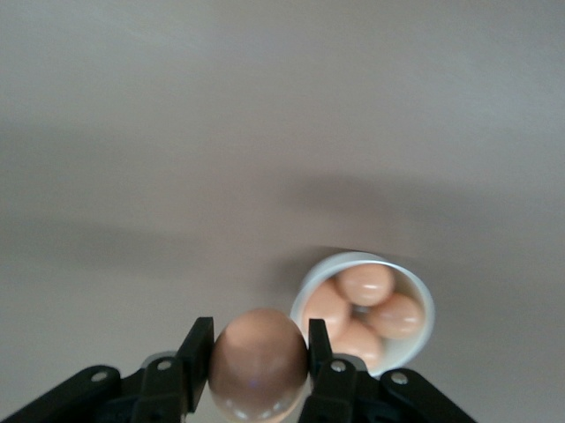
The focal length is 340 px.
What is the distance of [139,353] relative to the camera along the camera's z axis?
345 millimetres

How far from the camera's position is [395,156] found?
0.295 meters

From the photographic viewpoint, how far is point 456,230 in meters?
0.318

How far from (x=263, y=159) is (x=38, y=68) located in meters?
0.189

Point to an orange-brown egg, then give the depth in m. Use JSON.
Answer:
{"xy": [257, 363], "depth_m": 0.135}

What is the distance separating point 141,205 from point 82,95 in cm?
9.9

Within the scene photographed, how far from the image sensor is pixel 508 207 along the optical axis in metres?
0.313

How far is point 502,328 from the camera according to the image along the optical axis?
35.1cm

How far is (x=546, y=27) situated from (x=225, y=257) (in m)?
0.326

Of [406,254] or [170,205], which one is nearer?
[170,205]

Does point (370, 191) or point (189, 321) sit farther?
point (189, 321)

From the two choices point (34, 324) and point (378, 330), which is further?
point (34, 324)

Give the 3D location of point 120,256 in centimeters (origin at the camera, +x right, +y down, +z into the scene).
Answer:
(-15.2, 4.1, 31.4)

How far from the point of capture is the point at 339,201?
30.5 cm

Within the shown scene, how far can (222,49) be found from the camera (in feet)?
0.872

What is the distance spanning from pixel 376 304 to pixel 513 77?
220 millimetres

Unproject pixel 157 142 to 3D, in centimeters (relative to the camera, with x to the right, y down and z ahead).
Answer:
(-10.6, -5.9, 28.5)

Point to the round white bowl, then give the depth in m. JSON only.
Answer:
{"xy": [422, 295], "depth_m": 0.294}

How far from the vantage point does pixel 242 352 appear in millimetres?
138
